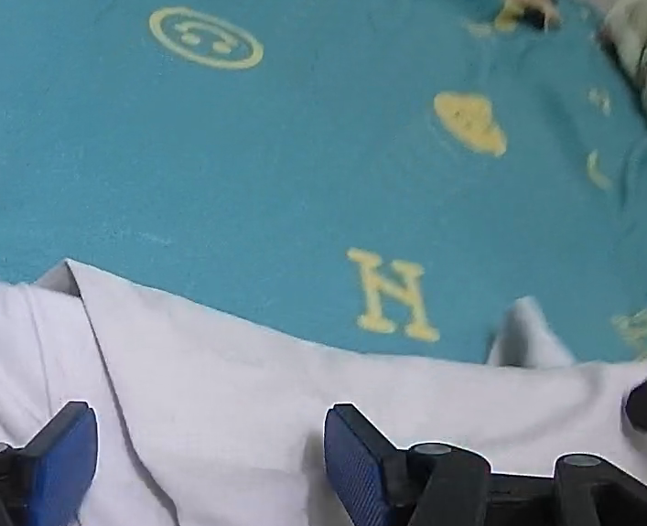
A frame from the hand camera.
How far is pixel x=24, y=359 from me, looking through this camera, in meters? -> Depth: 0.177 m.
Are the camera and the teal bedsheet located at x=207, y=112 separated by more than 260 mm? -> yes
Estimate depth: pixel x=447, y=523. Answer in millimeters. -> About 83 mm.
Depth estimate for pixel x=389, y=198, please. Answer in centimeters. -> 38.0 cm from the camera.
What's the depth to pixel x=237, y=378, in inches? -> 7.7 in, roughly.
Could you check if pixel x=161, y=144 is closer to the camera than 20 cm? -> no
